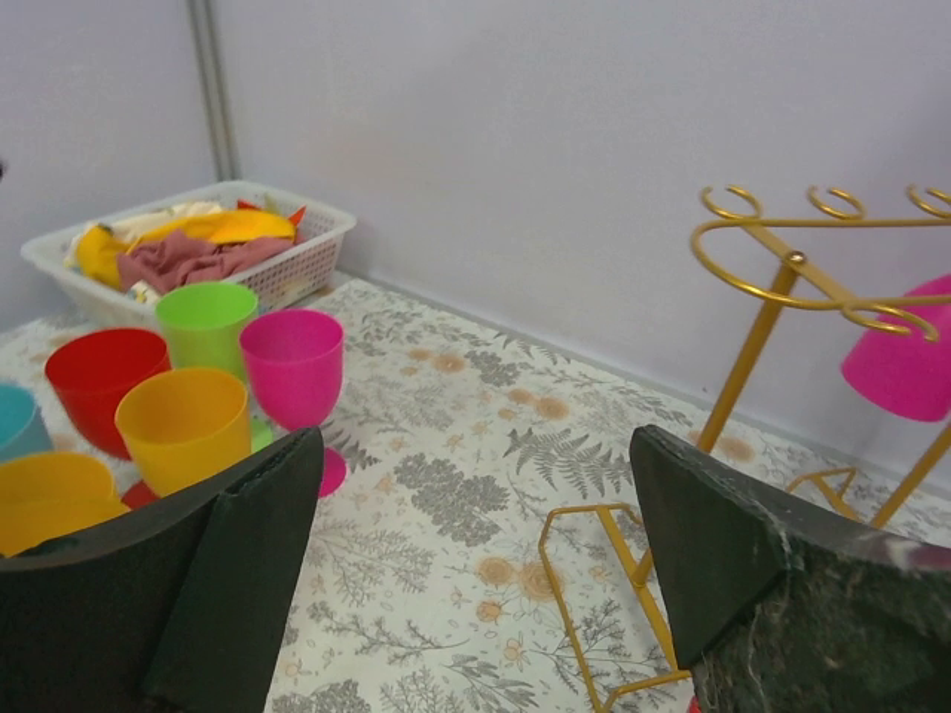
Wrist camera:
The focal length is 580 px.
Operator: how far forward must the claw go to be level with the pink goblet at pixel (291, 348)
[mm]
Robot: 268
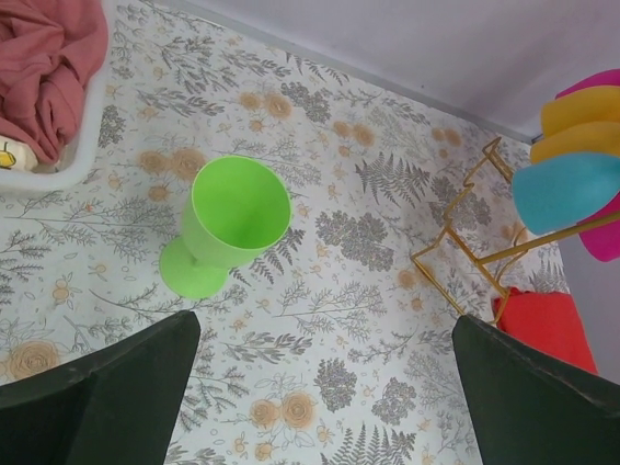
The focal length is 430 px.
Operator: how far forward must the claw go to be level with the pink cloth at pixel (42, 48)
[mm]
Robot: 285
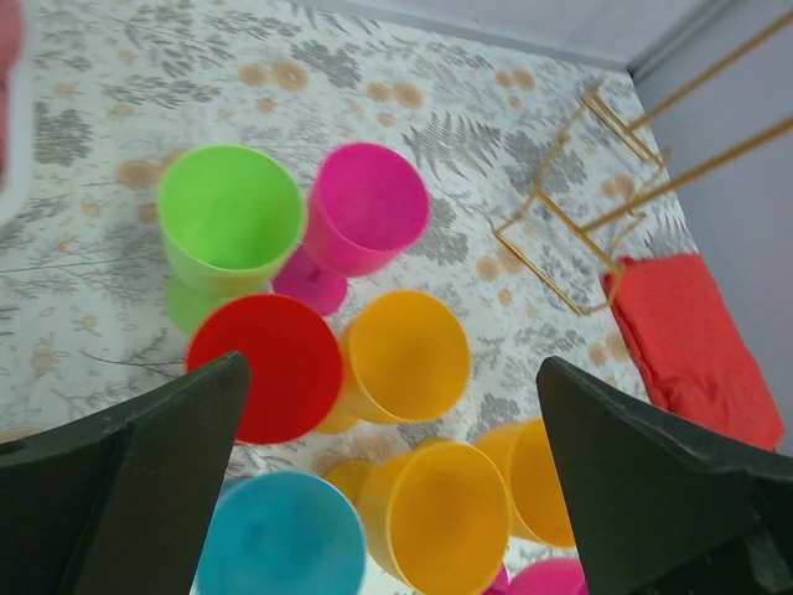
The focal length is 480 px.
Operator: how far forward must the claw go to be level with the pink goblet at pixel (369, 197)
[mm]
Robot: 222
